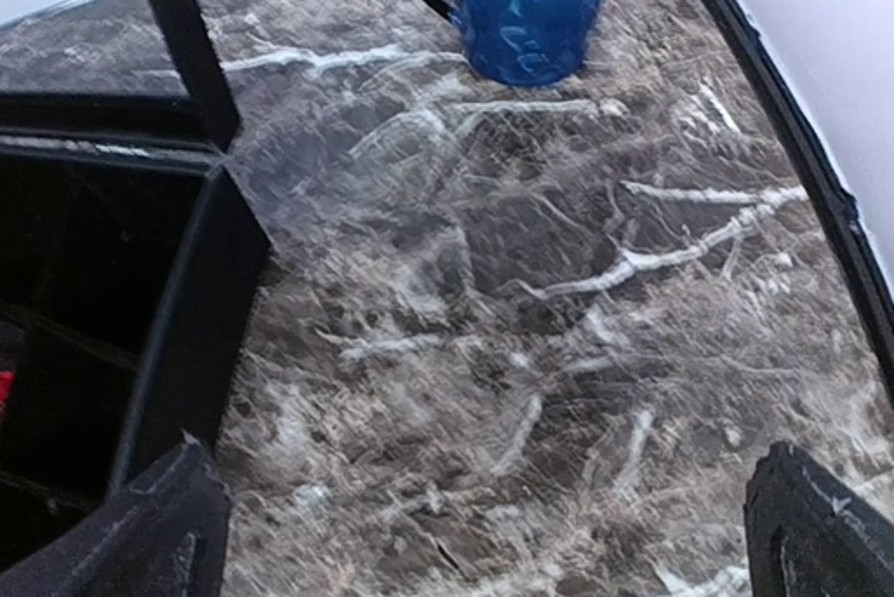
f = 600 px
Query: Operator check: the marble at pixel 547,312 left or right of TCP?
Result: Right, judging by the image.
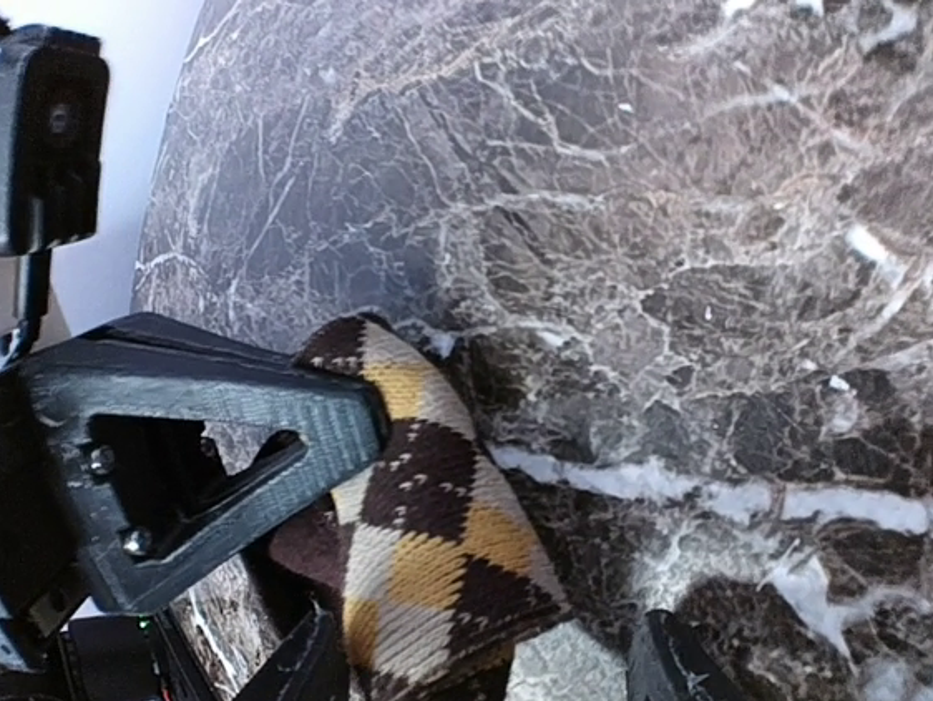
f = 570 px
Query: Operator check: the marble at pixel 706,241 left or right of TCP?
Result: Right, judging by the image.
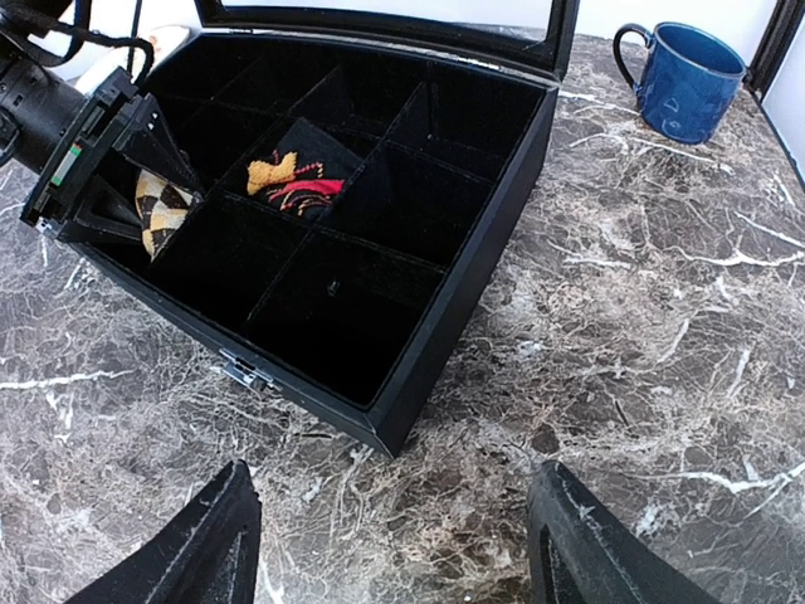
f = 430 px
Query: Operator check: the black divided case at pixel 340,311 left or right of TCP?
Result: Left, judging by the image.
